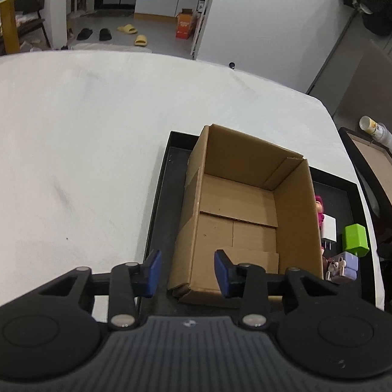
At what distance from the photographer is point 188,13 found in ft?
4.766

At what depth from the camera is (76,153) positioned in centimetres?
30.5

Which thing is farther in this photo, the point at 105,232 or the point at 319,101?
the point at 319,101

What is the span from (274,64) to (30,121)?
146.6 centimetres

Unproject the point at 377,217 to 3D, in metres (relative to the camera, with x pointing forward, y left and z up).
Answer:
(0.441, -0.474, -0.054)

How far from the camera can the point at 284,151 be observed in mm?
271

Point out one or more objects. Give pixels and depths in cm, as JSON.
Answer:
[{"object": "empty cardboard box", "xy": [251, 217], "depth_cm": 30.3}]

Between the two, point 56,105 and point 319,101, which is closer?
point 56,105

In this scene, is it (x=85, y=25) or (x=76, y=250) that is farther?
(x=85, y=25)

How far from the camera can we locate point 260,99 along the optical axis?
0.503 metres

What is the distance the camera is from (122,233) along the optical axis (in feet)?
0.853

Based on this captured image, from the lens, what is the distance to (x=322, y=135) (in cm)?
49.2

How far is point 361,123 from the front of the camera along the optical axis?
0.623 m

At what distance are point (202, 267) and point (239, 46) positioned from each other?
1423 mm

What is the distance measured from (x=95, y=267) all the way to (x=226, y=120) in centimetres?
34.8

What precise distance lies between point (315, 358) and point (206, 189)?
0.273m

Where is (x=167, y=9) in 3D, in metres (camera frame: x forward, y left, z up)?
(1.709, 0.269, 1.941)

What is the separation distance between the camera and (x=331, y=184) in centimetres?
38.6
